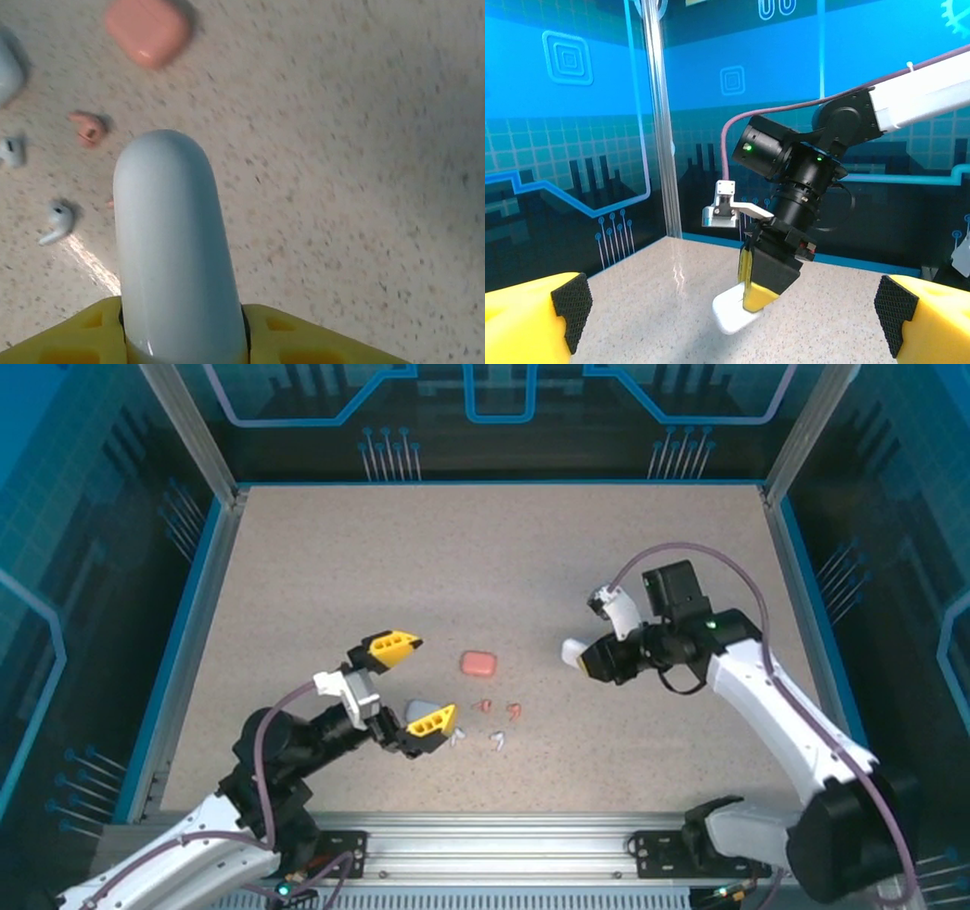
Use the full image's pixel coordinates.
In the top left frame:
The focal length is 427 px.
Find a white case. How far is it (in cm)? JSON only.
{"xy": [172, 251], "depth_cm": 7.7}
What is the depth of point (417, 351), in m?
0.206
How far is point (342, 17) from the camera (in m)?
0.246
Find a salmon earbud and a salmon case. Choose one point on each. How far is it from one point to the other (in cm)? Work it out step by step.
Salmon earbud: at (88, 127), depth ≈ 27.7 cm
Salmon case: at (149, 22), depth ≈ 26.7 cm
Difference in the image plane ≈ 7.7 cm
Depth difference = 27.7 − 26.7 = 1.0 cm
Distance = √(difference in the image plane² + depth difference²) = √(7.7² + 1.0²) = 7.8 cm
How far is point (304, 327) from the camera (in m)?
0.076
